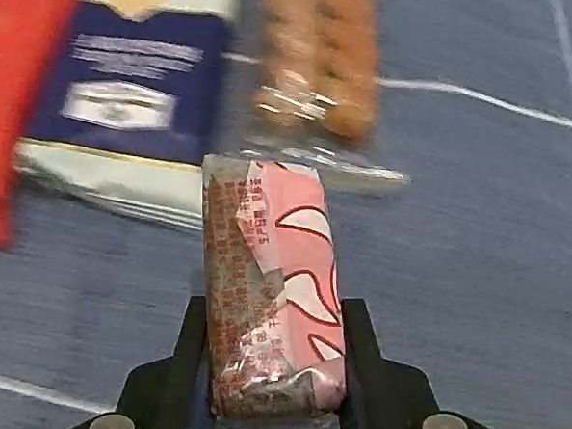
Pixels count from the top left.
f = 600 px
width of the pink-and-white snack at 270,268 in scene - 0.9 inches
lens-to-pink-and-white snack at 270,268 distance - 4.2 inches
